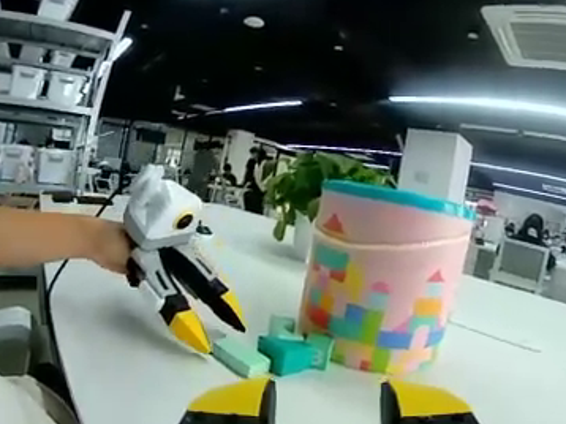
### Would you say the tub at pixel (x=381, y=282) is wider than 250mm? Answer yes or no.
No.

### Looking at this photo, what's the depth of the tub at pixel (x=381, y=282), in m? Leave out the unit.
0.339

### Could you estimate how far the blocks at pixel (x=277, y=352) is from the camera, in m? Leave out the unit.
0.317

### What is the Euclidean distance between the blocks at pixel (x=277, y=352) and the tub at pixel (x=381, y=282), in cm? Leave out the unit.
12.9

